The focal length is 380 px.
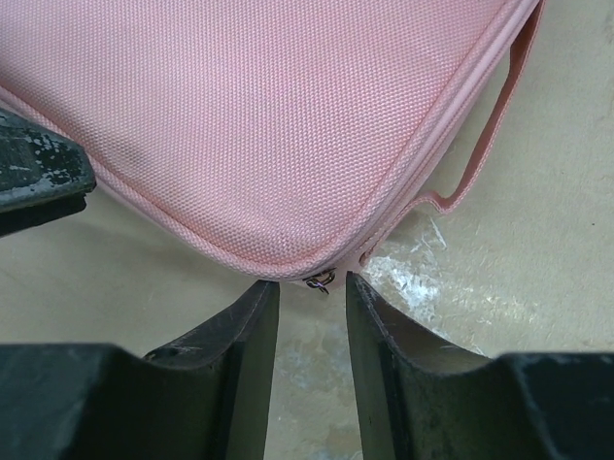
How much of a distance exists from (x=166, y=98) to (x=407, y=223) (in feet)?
0.478

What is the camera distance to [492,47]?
0.446 feet

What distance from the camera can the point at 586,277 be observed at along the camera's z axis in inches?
8.24

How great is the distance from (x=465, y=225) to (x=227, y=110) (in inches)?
5.99

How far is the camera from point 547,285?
0.210 metres

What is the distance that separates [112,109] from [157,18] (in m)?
0.040

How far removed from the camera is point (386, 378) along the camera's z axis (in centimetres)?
6.8

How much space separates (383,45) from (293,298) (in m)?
0.140

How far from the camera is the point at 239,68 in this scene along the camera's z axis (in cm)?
14.5

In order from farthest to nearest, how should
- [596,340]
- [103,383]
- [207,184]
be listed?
[596,340]
[207,184]
[103,383]

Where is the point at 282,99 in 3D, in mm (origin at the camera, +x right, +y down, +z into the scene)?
(-9, -47, 140)

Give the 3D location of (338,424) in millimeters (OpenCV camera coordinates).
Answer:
(17, 106, 204)

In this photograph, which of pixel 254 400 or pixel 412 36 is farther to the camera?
pixel 412 36

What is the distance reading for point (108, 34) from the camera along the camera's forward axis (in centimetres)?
15.0

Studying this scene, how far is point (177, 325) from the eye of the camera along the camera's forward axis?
224 millimetres

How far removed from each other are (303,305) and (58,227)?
16.4 centimetres

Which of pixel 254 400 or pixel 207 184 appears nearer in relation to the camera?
pixel 254 400

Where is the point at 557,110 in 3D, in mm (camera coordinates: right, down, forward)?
(155, -74, 232)

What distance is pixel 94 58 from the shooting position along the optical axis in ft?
0.489

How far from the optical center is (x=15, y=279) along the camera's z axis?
0.784 feet

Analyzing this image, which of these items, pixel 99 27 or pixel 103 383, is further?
pixel 99 27

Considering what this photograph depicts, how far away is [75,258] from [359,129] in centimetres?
20.1

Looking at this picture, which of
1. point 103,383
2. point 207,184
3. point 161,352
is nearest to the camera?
point 103,383
